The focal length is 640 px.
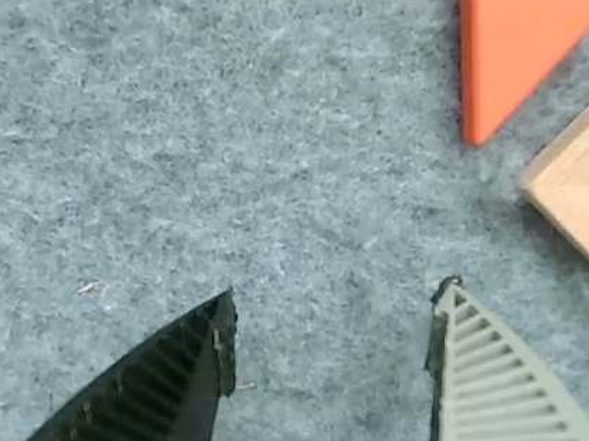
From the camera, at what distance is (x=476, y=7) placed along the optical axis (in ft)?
0.39

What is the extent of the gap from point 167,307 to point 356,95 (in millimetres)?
61

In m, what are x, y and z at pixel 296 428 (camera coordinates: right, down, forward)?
(0.000, 0.047, 0.144)

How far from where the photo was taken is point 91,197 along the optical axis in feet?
0.45

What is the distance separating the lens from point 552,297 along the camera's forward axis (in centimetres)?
14.0

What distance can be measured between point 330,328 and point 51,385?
6.5cm

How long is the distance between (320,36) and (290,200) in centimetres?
3.4

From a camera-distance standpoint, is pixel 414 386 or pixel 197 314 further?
pixel 414 386

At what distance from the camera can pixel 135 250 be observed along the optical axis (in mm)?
138

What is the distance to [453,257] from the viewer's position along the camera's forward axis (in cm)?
13.8

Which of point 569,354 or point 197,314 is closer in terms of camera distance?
point 197,314

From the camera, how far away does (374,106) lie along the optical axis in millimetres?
132

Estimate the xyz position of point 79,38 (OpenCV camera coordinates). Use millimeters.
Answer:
(-44, -37, 130)

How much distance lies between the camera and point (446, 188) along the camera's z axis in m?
0.14

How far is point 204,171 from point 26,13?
4.8cm

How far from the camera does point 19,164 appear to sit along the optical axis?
13.5 centimetres

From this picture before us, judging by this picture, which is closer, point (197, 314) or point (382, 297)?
point (197, 314)

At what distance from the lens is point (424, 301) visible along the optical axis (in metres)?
0.14

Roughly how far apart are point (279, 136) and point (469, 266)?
0.05 m

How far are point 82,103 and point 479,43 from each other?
0.08 meters

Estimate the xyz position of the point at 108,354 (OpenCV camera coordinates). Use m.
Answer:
(-0.042, 0.030, 0.142)
